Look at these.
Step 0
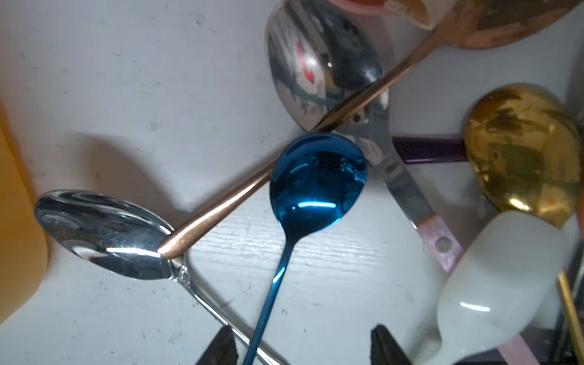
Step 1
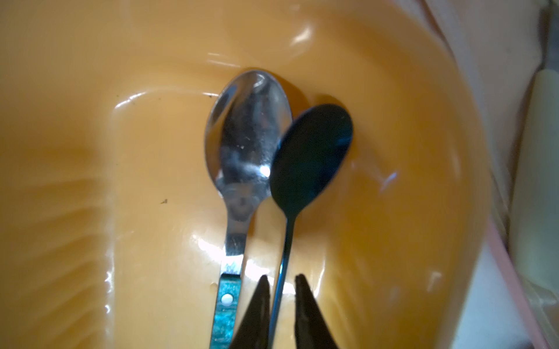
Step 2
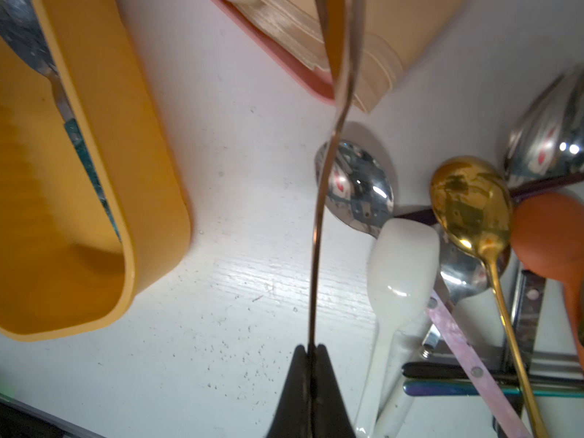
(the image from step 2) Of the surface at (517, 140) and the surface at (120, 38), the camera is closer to the surface at (517, 140).
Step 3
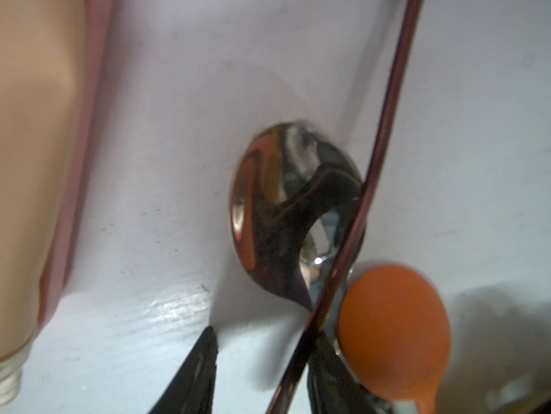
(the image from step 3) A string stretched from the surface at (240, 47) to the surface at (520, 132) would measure 8 cm.
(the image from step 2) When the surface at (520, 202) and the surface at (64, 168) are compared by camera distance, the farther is the surface at (64, 168).
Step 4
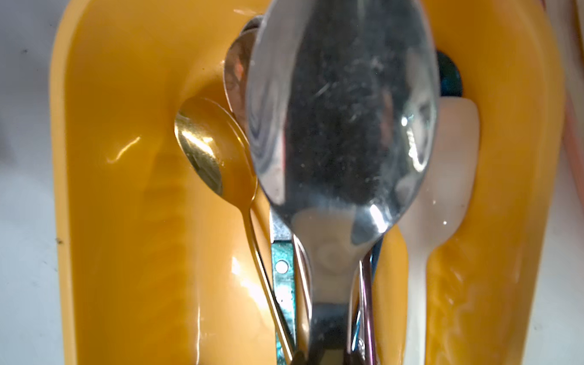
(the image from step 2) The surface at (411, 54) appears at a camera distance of 11 cm.
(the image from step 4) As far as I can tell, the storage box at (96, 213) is 12 cm from the camera.
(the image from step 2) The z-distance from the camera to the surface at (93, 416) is 29 cm.
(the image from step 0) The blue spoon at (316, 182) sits 11 cm from the camera.
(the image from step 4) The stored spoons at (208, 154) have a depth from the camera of 13 cm.
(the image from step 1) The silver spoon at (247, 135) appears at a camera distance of 8 cm.
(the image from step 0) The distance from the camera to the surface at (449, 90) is 12 cm.
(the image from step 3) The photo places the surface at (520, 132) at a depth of 7 cm.
